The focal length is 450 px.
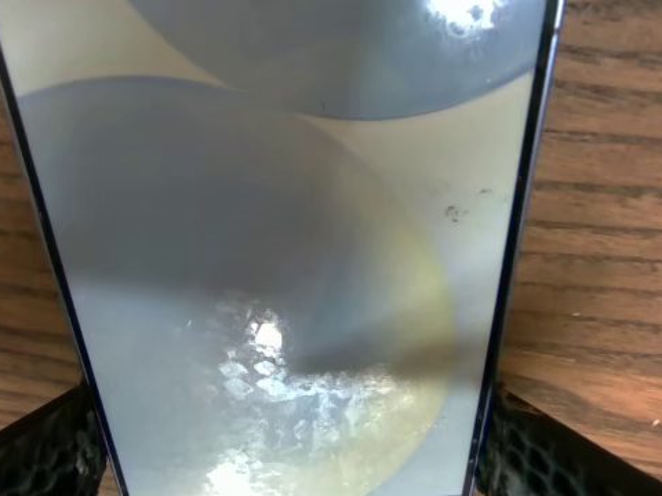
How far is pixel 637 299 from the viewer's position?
0.296ft

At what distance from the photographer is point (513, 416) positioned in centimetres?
8.5

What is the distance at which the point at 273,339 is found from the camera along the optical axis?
0.261ft

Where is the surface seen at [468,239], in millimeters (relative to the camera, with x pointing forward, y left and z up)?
(73, -22, 1)

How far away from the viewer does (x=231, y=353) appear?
0.265 feet

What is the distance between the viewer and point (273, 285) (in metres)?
0.07

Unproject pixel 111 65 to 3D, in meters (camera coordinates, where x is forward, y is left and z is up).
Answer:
(0.061, 0.031, 0.026)

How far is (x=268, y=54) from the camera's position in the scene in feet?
0.20

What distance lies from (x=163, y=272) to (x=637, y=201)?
0.08 m

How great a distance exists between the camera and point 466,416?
0.292 feet

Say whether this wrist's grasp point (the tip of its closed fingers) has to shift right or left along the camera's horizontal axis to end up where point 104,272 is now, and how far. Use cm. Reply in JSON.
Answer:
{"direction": "left", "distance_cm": 3.0}

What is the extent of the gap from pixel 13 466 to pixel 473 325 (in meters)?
0.08

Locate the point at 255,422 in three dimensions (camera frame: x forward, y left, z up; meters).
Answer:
(0.087, 0.015, -0.034)

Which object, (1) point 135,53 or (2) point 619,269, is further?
(2) point 619,269

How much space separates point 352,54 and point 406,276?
3.5cm

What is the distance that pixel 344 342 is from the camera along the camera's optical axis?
8.0 cm

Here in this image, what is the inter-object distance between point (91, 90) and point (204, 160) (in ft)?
0.06

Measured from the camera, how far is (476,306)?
79mm

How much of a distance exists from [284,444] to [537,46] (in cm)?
8.2

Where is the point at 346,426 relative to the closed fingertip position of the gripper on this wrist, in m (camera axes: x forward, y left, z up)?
(-0.006, -0.012, -0.001)

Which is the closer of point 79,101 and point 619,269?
point 79,101

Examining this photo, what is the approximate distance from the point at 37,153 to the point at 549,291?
0.304 feet

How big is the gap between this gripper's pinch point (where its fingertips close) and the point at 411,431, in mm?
25

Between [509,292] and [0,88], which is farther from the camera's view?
[509,292]
